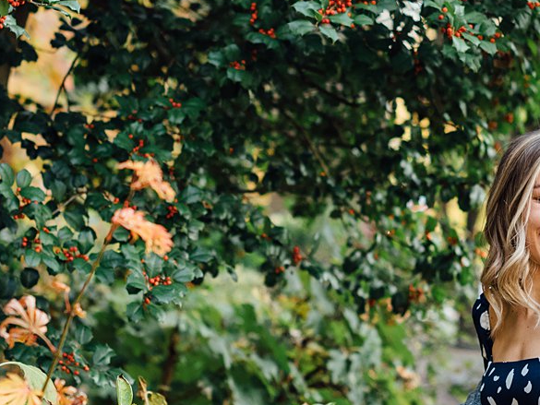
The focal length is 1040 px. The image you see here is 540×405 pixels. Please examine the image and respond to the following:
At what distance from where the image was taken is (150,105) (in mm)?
3124

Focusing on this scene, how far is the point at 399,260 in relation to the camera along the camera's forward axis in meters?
4.31

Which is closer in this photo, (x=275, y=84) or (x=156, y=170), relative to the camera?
(x=156, y=170)

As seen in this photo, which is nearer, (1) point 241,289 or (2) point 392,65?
(2) point 392,65

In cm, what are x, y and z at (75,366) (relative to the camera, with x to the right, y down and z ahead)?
(-56, 47, 299)

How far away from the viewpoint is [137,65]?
354 centimetres

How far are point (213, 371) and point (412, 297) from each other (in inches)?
42.0

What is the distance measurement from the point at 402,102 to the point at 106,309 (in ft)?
5.31

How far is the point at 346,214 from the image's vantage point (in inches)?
165

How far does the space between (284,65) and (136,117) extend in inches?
24.9

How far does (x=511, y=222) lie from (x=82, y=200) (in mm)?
1338

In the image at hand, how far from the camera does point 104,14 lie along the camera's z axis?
351 cm

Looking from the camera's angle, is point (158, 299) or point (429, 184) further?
point (429, 184)

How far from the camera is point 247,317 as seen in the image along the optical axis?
4.80m

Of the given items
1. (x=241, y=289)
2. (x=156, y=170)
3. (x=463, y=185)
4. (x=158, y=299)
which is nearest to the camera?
(x=156, y=170)

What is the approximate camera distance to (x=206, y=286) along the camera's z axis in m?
4.78

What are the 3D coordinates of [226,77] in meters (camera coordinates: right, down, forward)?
(-0.13, -0.37, 3.13)

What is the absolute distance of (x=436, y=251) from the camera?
3.99 meters

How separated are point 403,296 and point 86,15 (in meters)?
1.61

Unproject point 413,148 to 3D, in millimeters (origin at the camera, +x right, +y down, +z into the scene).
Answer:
(535, -204, 3919)

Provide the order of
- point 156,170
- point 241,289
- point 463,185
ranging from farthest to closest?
point 241,289, point 463,185, point 156,170

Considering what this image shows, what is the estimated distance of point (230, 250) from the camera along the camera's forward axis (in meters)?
3.83

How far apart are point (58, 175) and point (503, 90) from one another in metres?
1.68
